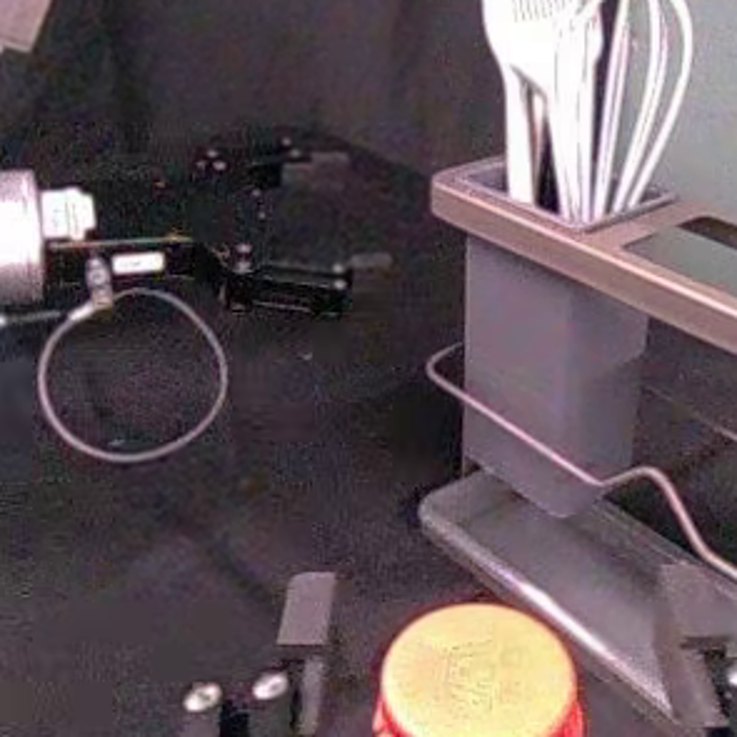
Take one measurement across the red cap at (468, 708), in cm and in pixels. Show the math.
Real span ≈ 3.0 cm
Endpoints: (373, 720), (581, 694)
Apparent span = √((581 − 373)² + (720 − 694)²) = 210 px
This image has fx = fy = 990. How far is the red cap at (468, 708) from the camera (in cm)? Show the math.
Depth = focal length × real span ÷ apparent span = 990 × 3.0 ÷ 210 = 14.1 cm
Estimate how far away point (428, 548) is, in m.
0.419
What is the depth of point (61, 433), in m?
0.502
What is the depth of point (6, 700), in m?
0.354
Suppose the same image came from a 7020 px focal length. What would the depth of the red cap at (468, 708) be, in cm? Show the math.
Depth = focal length × real span ÷ apparent span = 7020 × 3.0 ÷ 210 = 100.3 cm
